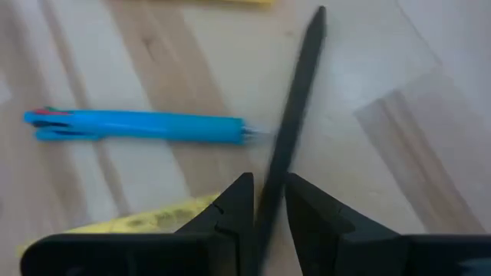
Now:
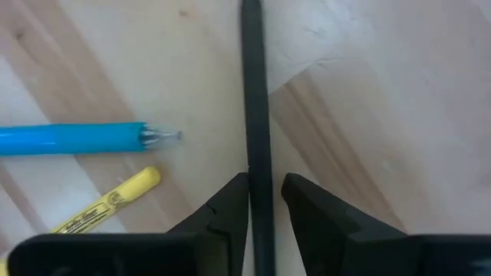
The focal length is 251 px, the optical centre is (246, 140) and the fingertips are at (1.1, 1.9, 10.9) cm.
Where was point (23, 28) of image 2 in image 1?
[152, 37]
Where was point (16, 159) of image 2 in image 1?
[119, 141]
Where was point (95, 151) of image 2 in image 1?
[196, 138]
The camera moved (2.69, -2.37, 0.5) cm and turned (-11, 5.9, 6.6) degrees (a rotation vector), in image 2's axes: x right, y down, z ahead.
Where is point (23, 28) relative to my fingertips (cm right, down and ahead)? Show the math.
Match in image 1: (152, 37)
Lens distortion: small
With the camera's turn undone = (152, 37) rotated by (11, -5.9, -6.6) degrees = (93, -17)
Disparity in x = 93 - 23 = 70 px
Pixels from centre = 93 - 246 = -153 px
Depth = (focal length * move right - pixels from centre * move ahead) / disparity = (251 * 2.69 - (-153) * 0.5) / 70 = (675.19 - (-76.5)) / 70 = 751.69 / 70 = 10.7 cm
Right of the camera = (x - centre x) * depth / focal length = (23 - 246) * 10.7 / 251 = -9.5 cm
Down from the camera = (y - centre y) * depth / focal length = (28 - 140) * 10.7 / 251 = -4.8 cm
From the fingertips = (right, down, depth) - fingertips = (-9.5, -4.8, 10.7) - (1.1, 1.9, 10.9) = (-10.6, -6.7, -0.2) cm
Would the fingertips close on that exact spot? no
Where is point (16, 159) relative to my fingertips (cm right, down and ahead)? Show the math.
Match in image 1: (119, 141)
Lens distortion: small
With the camera's turn undone = (119, 141) rotated by (11, -5.9, -6.6) degrees = (81, 108)
Disparity in x = 81 - 16 = 65 px
Pixels from centre = 81 - 246 = -165 px
Depth = (focal length * move right - pixels from centre * move ahead) / disparity = (251 * 2.69 - (-165) * 0.5) / 65 = (675.19 - (-82.5)) / 65 = 757.69 / 65 = 11.7 cm
Right of the camera = (x - centre x) * depth / focal length = (16 - 246) * 11.7 / 251 = -10.7 cm
Down from the camera = (y - centre y) * depth / focal length = (159 - 140) * 11.7 / 251 = 0.9 cm
From the fingertips = (right, down, depth) - fingertips = (-10.7, 0.9, 11.7) - (1.1, 1.9, 10.9) = (-11.8, -1.0, 0.8) cm
Would the fingertips close on that exact spot? no
